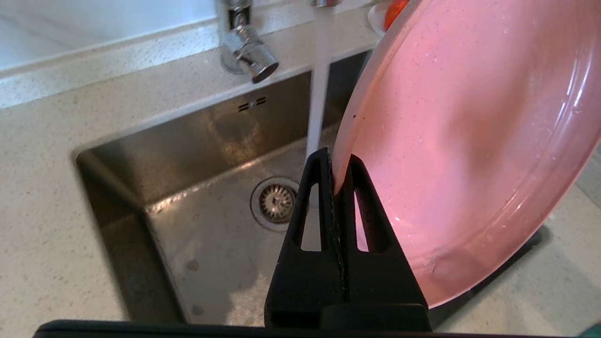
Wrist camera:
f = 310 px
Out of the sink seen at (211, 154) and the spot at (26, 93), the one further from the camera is the sink seen at (211, 154).
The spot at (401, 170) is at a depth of 16.4 centimeters.
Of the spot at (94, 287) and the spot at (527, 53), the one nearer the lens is the spot at (527, 53).
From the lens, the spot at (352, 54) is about 54.7 centimeters away.
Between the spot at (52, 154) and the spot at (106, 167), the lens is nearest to the spot at (52, 154).
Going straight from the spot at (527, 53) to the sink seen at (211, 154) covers 50.1 centimeters.
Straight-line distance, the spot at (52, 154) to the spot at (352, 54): 47.6 centimeters.
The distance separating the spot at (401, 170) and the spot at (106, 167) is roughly 44.0 centimeters.
